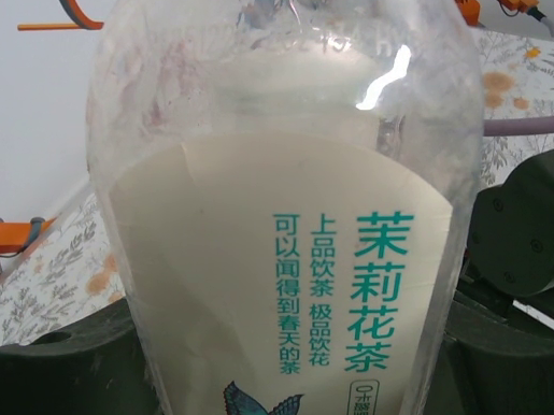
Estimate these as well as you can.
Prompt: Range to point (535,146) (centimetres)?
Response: ~53.1 centimetres

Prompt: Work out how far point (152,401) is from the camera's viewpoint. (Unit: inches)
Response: ~3.4 inches

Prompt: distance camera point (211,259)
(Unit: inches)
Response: ~2.6 inches

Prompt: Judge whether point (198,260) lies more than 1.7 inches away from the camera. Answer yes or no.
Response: yes

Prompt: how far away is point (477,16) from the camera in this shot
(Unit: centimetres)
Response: ~74.7 centimetres

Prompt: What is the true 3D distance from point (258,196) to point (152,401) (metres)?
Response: ~0.053 metres

